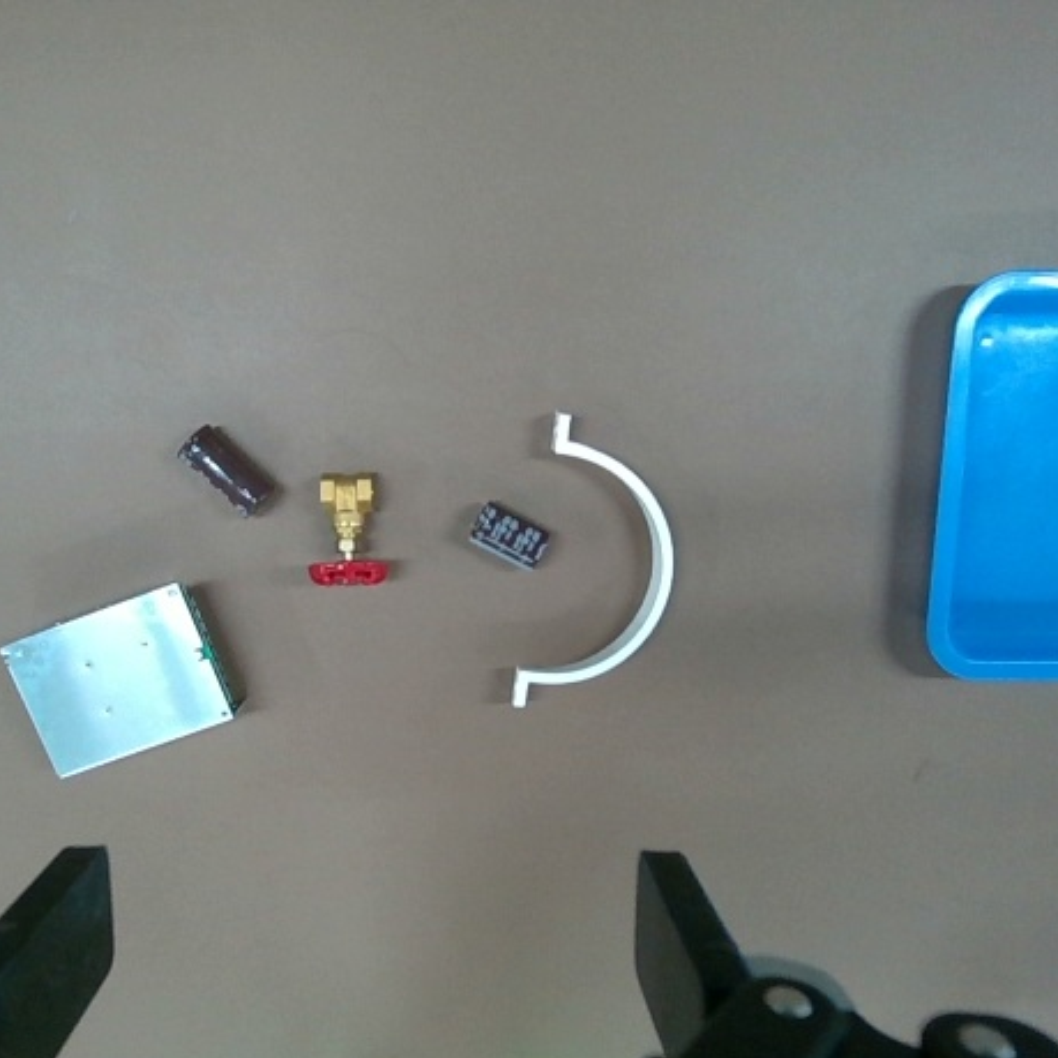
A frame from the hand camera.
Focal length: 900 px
The real width of the metal plate seen at 116,681 is roughly 130 millimetres.
